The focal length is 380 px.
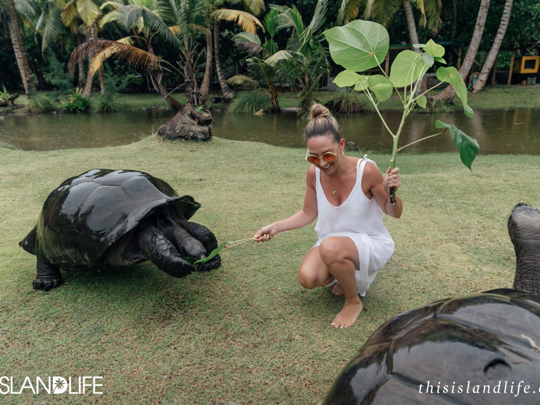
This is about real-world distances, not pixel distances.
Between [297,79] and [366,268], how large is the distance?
1416cm

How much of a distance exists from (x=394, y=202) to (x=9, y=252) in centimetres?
278

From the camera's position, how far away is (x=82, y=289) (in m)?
2.43

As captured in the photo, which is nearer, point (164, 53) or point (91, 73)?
point (91, 73)

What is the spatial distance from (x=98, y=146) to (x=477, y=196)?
7.18 m

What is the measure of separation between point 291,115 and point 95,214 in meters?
12.3

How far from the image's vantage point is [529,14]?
15903 mm

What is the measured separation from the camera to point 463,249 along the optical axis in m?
2.75

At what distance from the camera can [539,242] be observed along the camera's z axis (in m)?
1.70

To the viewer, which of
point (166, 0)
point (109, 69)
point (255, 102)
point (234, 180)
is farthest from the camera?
point (109, 69)

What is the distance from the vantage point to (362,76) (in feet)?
6.21

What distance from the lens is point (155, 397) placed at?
1607 mm

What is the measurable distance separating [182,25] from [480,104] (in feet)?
35.9

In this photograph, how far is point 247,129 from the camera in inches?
415

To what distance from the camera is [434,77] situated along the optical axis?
1774cm

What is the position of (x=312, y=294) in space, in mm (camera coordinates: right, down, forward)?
(254, 551, 2296)

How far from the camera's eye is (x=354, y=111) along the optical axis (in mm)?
13748

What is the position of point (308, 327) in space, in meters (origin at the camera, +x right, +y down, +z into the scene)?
(0.20, 0.65, 2.00)

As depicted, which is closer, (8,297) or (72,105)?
(8,297)

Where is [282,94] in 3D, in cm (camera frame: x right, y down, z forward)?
(65, -546, 1949)

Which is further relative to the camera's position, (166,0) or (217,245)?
(166,0)

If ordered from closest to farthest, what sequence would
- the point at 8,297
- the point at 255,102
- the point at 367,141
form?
the point at 8,297
the point at 367,141
the point at 255,102

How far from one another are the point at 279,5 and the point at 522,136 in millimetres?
15290
